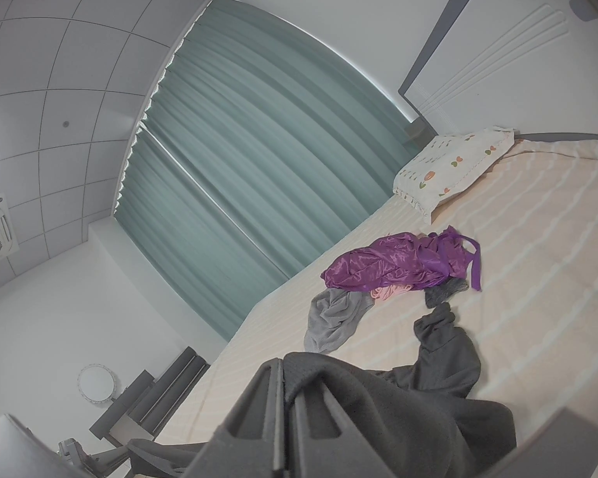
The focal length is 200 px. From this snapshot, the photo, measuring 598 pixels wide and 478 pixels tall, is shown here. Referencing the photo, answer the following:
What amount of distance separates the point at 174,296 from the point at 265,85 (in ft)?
9.217

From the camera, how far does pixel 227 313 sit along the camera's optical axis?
95.38 inches

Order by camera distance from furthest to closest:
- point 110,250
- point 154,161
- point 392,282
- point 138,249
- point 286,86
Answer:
point 138,249 > point 110,250 > point 154,161 > point 286,86 > point 392,282

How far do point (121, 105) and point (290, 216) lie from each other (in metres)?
2.196

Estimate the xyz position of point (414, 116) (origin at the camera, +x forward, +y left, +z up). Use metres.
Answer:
(1.177, -0.791, 0.842)

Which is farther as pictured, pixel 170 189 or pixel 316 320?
pixel 170 189

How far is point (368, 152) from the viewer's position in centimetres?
147.7

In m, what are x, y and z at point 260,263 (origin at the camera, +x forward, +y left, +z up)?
(2.018, 0.387, -0.252)

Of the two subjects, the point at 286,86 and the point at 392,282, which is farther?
the point at 286,86

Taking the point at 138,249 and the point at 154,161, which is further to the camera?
the point at 138,249

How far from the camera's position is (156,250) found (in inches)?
95.07

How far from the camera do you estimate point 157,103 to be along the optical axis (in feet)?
5.522

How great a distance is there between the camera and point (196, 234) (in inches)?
83.41

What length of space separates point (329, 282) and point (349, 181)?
1189 millimetres

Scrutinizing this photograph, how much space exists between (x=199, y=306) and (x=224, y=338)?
60.5 cm

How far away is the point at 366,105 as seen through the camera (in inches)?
53.76

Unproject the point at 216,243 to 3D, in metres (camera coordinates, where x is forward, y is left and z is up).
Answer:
(2.085, 0.894, -0.038)

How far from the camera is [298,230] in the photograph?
1806mm

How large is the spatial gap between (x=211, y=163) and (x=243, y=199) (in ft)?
1.605

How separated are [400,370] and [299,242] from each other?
1.592 metres

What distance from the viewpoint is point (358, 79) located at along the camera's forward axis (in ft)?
4.289

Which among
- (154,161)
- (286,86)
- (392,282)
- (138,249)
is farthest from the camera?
(138,249)

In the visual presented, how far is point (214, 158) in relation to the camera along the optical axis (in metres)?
1.759
